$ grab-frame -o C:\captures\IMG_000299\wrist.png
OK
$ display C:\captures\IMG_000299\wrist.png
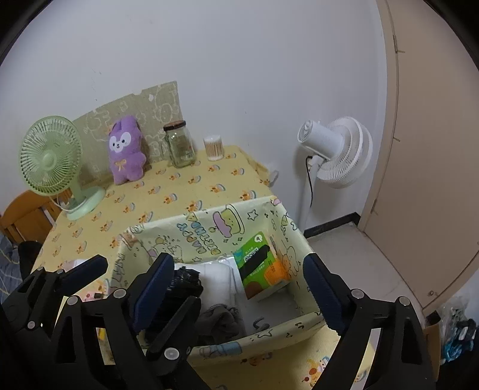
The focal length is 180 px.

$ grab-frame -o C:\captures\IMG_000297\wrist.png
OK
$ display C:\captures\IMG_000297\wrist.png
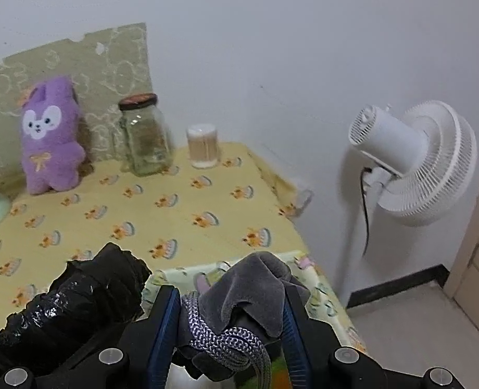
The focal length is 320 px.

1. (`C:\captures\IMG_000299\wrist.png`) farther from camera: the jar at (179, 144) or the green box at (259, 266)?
the jar
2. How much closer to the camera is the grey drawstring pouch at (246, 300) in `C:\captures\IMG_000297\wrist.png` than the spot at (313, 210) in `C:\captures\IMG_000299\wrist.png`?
36.2 in
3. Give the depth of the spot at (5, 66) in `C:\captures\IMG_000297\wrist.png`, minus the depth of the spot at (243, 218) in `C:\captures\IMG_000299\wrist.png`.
10.9 in
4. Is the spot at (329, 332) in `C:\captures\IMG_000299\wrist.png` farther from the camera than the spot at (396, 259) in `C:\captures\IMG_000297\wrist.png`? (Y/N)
N
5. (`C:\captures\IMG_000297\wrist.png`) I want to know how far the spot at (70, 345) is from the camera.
4.0 in
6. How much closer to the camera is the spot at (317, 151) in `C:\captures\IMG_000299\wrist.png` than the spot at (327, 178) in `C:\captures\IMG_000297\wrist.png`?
8.4 in
